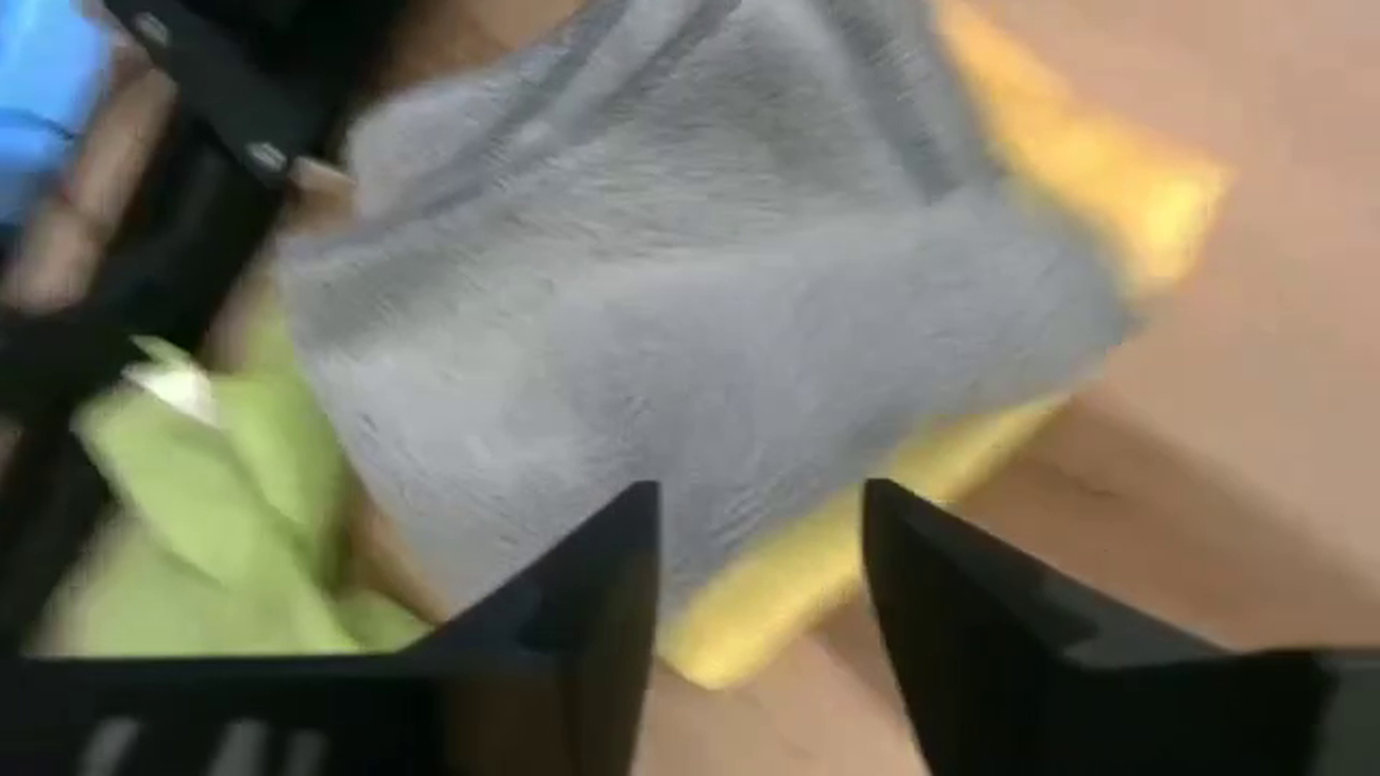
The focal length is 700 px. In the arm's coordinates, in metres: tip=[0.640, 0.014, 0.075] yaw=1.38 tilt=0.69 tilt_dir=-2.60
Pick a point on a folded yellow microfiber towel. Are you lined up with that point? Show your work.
Folded yellow microfiber towel: at (1122, 184)
Spot straight below the gripper: (884, 499)
Gap right in the picture ≈ 0.054 m
Gap up in the picture ≈ 0.065 m
Picture right, in the arm's axes = (cos(yaw), sin(yaw)) = (cos(1.38), sin(1.38)) = (0.190, 0.982)
Picture up, in the arm's axes = (-sin(yaw), cos(yaw)) = (-0.982, 0.190)
Move = gap right × picture right + gap up × picture up = 0.054 × (0.190, 0.982) + 0.065 × (-0.982, 0.190) = (-0.054, 0.065) m
Goal = tip + move = (0.640, 0.014) + (-0.054, 0.065) = (0.586, 0.079) m
Length of the move = √((-0.054)² + 0.065²) = 0.085 m
Lined up (within 0.02 m)? 0.085 ≥ 0.02, so no
